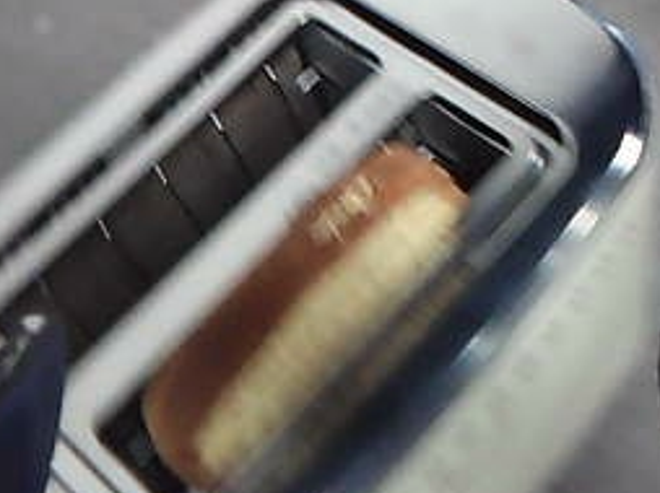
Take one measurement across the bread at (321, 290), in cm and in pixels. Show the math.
True size ~ 10.2 cm
Opposite edges: (165, 458), (438, 166)
Size in the image = sqrt((438 - 165)**2 + (458 - 166)**2) = 400 px
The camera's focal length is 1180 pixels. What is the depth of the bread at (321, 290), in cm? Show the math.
Distance = focal length * true size / size in the image = 1180 * 10.2 / 400 = 30.1 cm
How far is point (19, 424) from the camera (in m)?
0.115
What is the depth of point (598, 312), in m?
0.381
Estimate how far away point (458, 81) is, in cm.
37.2
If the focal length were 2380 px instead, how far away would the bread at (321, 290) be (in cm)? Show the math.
Distance = focal length * true size / size in the image = 2380 * 10.2 / 400 = 60.7 cm
